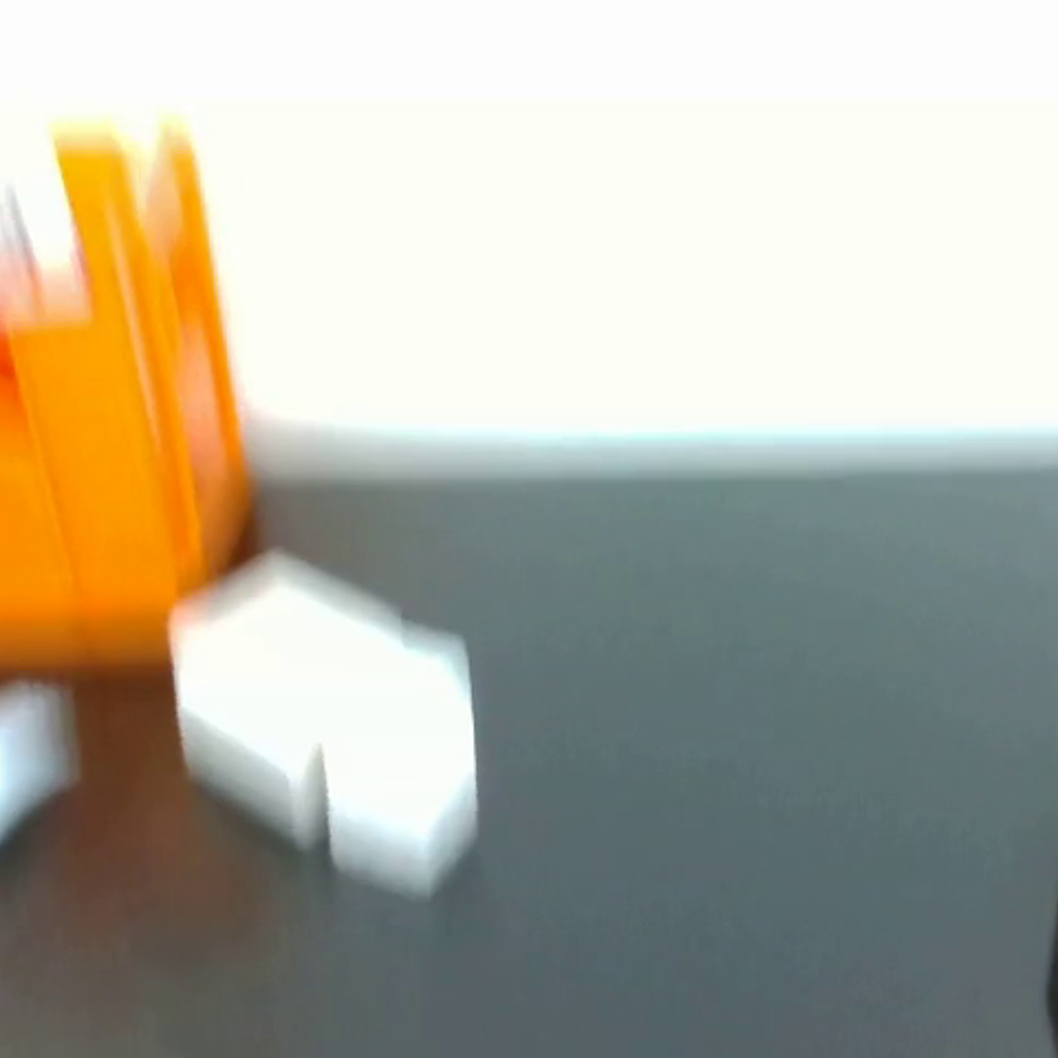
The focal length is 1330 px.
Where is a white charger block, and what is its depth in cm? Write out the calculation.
Position in the image: (400, 748)
Endpoints: (325, 764), (474, 756)
Span in pixels = √((474 − 325)² + (764 − 756)²) = 149 px
Physical span ≈ 4.0 cm
Distance from the camera = focal length × physical span ÷ span in pixels = 1330 × 4.0 ÷ 149 = 35.7 cm
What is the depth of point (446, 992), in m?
0.330
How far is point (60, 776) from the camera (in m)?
0.399
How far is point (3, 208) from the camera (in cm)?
39.5
